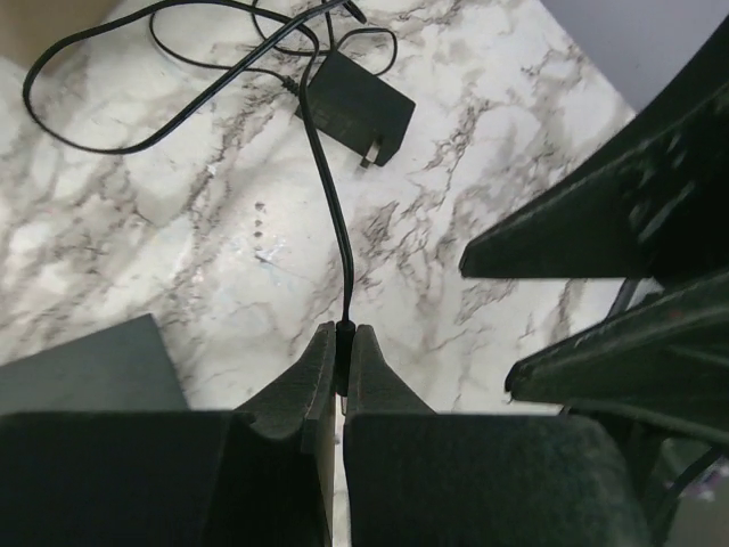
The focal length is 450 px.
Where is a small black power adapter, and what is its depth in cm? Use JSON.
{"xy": [362, 113], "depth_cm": 29.9}
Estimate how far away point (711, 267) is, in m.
0.14
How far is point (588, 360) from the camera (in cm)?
10.4
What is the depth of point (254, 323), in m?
0.28
